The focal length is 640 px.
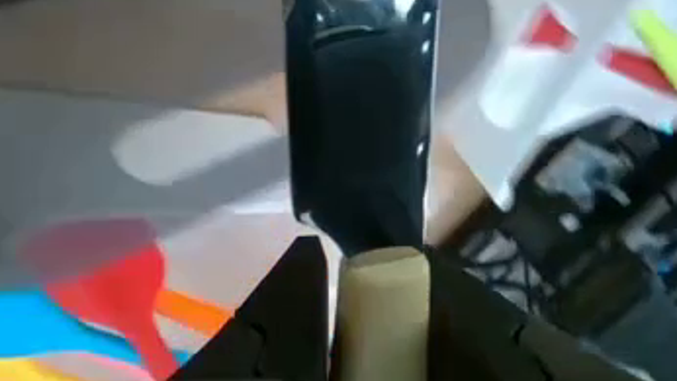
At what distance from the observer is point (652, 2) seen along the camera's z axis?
32.5cm

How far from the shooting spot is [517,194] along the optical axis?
587 millimetres

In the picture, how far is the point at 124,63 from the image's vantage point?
0.205m

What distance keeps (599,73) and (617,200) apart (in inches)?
14.60

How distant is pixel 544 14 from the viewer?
0.785 ft

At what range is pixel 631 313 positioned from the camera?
0.523 metres

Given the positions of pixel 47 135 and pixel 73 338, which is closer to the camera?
pixel 47 135

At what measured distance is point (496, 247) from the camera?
0.599 metres

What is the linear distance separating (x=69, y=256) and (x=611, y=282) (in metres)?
0.456

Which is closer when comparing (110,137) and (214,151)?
(110,137)

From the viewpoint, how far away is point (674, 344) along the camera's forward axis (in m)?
0.532

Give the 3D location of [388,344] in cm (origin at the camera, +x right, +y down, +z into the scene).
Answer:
(0.6, 1.9, 8.0)

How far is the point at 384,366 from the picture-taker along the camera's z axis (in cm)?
8.0

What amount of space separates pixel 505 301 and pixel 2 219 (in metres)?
0.175

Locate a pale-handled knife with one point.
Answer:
(361,24)

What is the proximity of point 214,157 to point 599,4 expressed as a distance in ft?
0.506

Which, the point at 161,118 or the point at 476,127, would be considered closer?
the point at 161,118

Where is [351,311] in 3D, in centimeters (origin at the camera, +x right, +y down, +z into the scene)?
(0.1, 1.5, 8.0)
